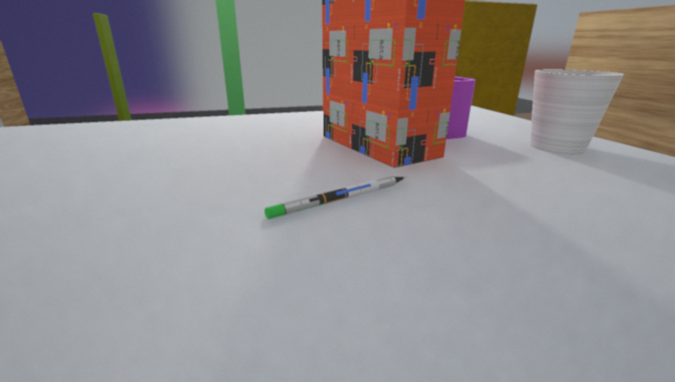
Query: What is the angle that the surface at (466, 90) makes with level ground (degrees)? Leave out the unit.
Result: 90
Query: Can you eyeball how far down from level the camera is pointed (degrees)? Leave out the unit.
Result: 23
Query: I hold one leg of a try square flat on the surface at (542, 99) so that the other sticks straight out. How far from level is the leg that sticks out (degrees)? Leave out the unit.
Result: 8
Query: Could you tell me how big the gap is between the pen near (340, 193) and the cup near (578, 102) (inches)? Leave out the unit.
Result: 8.7
